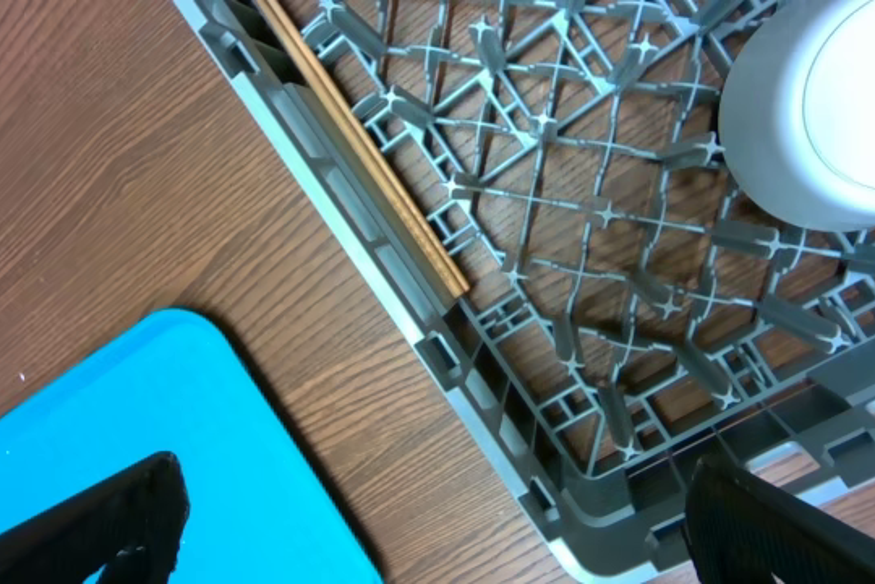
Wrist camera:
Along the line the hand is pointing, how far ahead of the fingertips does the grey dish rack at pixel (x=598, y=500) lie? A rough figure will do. 17 cm
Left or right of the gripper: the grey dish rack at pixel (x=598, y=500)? right
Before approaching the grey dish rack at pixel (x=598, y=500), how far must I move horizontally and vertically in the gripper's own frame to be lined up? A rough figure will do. 10 cm right, 18 cm down
